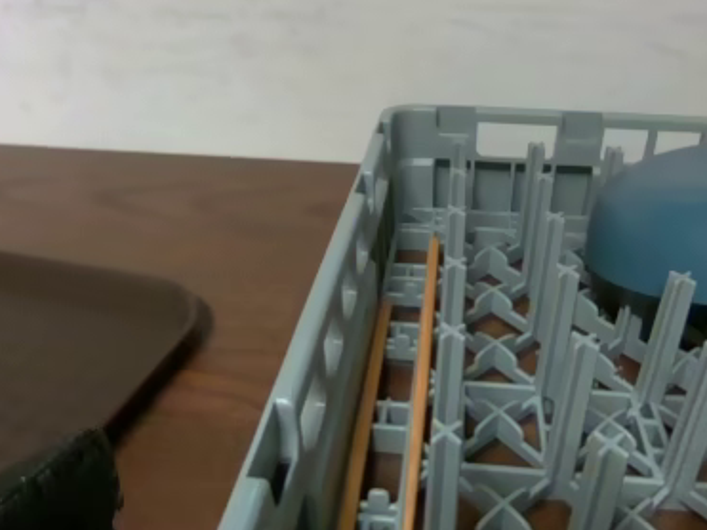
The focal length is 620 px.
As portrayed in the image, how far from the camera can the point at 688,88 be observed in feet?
1.709

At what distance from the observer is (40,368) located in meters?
0.376

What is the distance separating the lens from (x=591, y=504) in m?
0.204

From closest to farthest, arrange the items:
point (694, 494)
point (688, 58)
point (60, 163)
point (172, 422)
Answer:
1. point (694, 494)
2. point (172, 422)
3. point (688, 58)
4. point (60, 163)

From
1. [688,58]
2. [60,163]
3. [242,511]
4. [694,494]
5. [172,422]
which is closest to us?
[242,511]

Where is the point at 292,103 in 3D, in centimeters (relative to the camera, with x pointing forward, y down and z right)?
(60.5, -15.6, -5.7)

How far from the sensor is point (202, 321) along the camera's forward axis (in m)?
0.416

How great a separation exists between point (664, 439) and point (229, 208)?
0.389 m

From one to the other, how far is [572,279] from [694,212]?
0.076 m

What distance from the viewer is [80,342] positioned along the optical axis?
0.396m

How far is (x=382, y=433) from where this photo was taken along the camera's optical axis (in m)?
0.306

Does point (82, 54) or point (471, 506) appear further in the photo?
point (82, 54)

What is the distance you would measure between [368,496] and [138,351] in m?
0.185

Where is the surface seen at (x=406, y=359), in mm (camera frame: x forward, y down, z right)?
(358, 54, 32)

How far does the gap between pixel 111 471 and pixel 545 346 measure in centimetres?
24.2

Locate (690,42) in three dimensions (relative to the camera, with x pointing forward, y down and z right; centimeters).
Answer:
(50.2, -19.1, 29.1)

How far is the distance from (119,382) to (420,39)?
14.92 inches

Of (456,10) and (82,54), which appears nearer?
(456,10)

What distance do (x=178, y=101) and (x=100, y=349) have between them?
1.051ft

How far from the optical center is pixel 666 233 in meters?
0.299

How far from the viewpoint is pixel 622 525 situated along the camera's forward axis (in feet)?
0.818

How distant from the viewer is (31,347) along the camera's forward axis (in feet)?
1.287

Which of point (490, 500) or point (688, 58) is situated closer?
point (490, 500)
